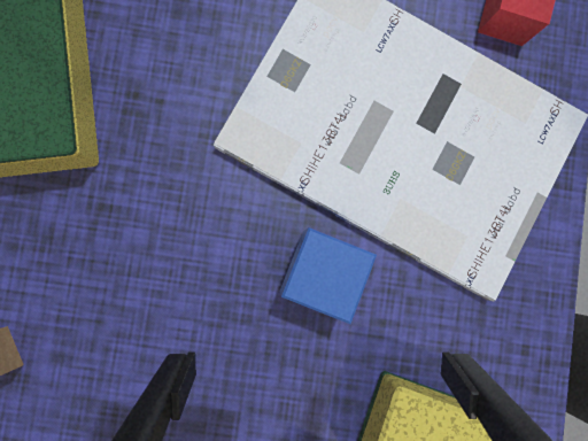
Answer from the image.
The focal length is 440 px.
Operator question: is the sponge at <45, 89> on the right of the gripper? Yes or no?
No
Operator question: is the block at <516, 18> on the right of the gripper? Yes or no?
Yes
Operator question: is the block at <327, 275> on the right of the gripper? Yes or no?
Yes
Operator question: is the book at <404, 136> on the right of the gripper? Yes or no?
Yes
Operator question: is the point at <131, 317> on the right of the gripper? Yes or no?
No
Operator question: is the point at <354, 227> on the right of the gripper? Yes or no?
Yes
Would the gripper still be short of the block at <327, 275> after advancing 2 in in the direction it points? Yes or no?
Yes
how to center the jaws on the point at <284, 232>? left or right, up or down, how much
(in inches)
Left: 0.4 in, up: 0.2 in
